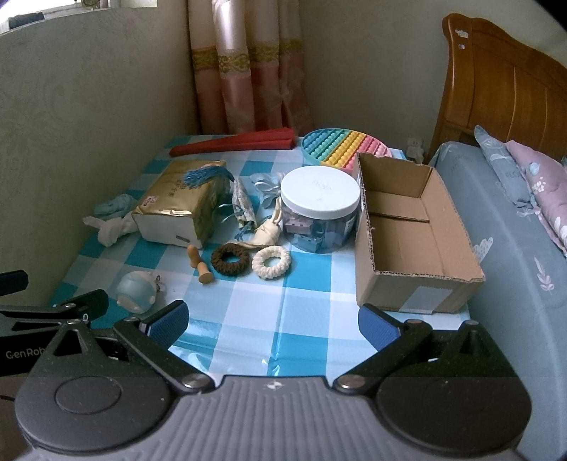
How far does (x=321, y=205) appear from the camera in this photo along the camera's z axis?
29.1 centimetres

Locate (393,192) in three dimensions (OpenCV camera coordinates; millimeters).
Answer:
(200, -86, 407)

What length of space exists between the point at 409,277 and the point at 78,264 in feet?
1.45

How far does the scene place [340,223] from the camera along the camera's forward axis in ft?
1.00

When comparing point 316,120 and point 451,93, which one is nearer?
point 451,93

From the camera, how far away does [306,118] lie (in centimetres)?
110.2

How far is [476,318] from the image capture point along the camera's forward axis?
1.895ft

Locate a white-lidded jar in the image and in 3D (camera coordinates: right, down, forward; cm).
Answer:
(320,209), at (5.0, -3.7, 28.7)

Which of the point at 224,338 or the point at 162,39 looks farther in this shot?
the point at 162,39

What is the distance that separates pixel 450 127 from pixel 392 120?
29.8 cm

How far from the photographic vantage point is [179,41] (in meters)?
0.50

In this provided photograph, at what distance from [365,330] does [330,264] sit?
19.9 cm

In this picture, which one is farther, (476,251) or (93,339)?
(476,251)

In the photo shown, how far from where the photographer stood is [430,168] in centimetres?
36.1

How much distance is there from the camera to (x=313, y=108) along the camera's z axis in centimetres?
112.2

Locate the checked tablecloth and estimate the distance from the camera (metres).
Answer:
[247, 319], 0.271 metres

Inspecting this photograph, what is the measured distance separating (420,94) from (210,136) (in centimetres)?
100.3

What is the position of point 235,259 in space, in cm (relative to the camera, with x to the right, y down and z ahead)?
(-4.9, 2.0, 32.8)

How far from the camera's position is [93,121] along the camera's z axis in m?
0.33
